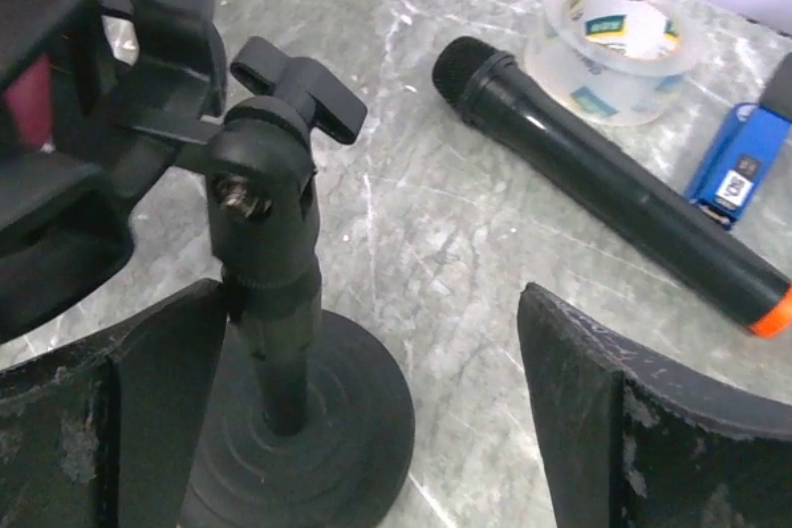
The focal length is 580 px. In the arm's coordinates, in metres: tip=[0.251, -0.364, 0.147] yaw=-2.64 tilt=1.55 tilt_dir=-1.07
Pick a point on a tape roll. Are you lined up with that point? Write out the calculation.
Tape roll: at (632, 24)
Where the gripper would land if lowered straight down: (345, 430)
Error right in the picture ≈ 0.193 m
Error up in the picture ≈ 0.300 m
Picture right, in the arm's axes = (cos(yaw), sin(yaw)) = (cos(-2.64), sin(-2.64)) = (-0.877, -0.481)
Picture up, in the arm's axes = (-sin(yaw), cos(yaw)) = (0.481, -0.877)
Move = error right · picture right + error up · picture up = 0.193 · (-0.877, -0.481) + 0.300 · (0.481, -0.877) = (-0.025, -0.356) m
New position = tip + move = (0.251, -0.364) + (-0.025, -0.356) = (0.226, -0.720) m
Length of the move = √((-0.025)² + (-0.356)²) = 0.357 m
Lined up (within 0.02 m)? 0.357 ≥ 0.02, so no
